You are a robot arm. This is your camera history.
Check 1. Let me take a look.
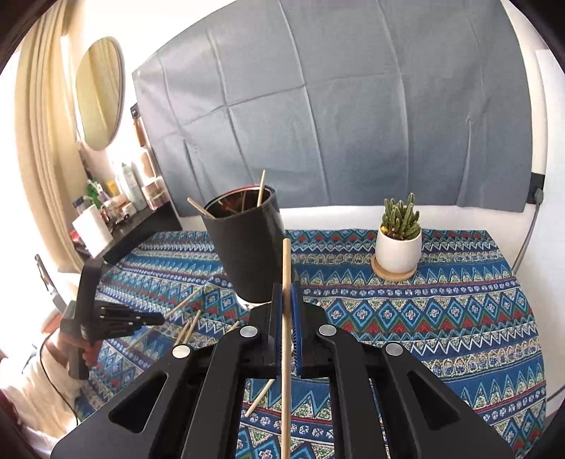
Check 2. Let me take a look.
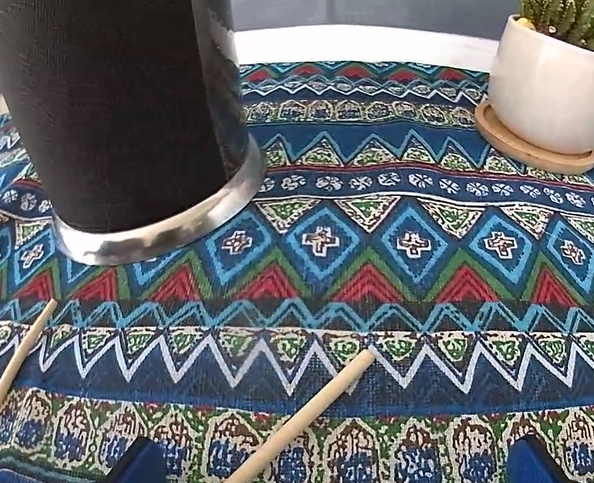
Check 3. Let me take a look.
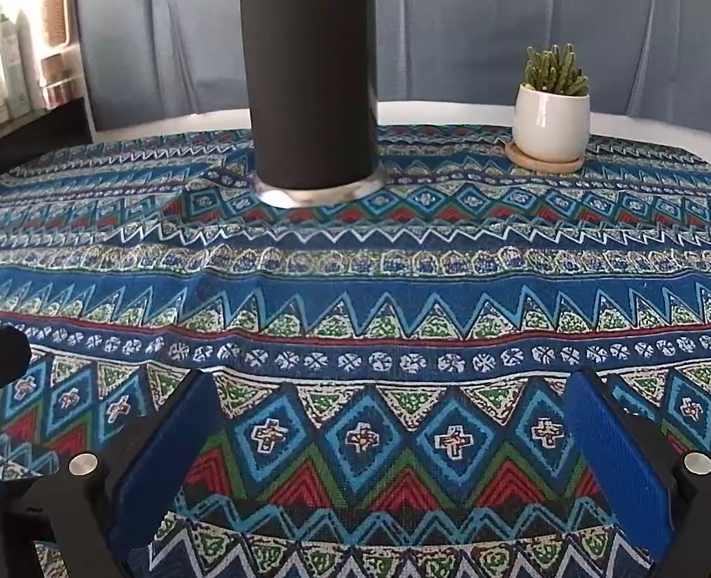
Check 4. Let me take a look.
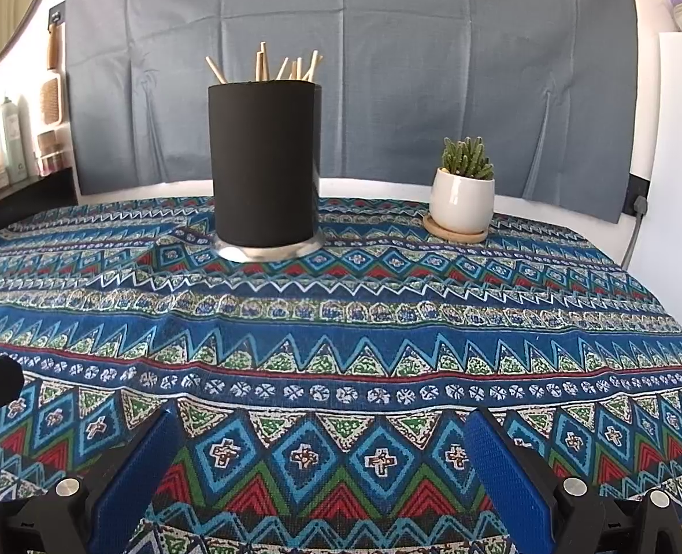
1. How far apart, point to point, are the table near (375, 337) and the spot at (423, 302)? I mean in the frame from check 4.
roughly 59 mm
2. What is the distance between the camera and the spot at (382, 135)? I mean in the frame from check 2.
roughly 229 mm
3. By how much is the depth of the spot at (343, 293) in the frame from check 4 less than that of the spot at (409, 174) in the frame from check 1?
146 mm
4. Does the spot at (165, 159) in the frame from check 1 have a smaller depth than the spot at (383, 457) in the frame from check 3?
no
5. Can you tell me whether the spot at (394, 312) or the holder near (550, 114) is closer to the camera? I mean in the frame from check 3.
the spot at (394, 312)
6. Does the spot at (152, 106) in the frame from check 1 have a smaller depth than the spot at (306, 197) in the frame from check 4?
no
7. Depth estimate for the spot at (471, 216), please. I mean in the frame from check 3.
roughly 301 mm
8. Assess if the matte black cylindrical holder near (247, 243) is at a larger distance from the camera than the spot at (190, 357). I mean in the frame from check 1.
yes
